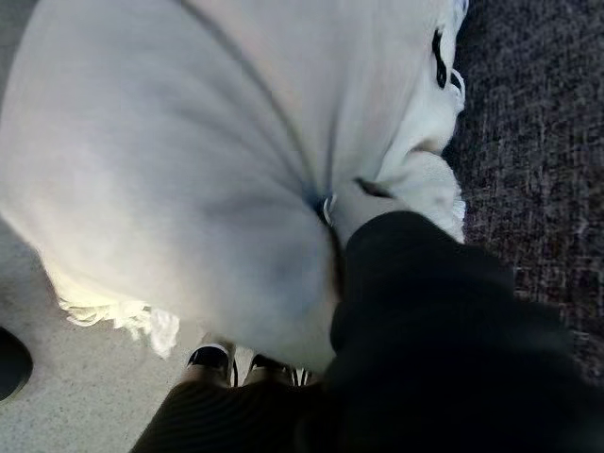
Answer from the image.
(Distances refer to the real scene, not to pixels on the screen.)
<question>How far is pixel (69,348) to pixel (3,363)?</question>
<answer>around 4.6 cm</answer>
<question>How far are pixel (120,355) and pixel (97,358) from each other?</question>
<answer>around 1.9 cm</answer>
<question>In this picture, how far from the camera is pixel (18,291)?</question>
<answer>around 25.9 cm</answer>
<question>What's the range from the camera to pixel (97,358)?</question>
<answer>around 27.5 cm</answer>
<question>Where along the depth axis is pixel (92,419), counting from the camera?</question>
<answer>around 26.4 cm</answer>
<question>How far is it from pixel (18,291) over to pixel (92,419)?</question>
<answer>around 13.6 cm</answer>
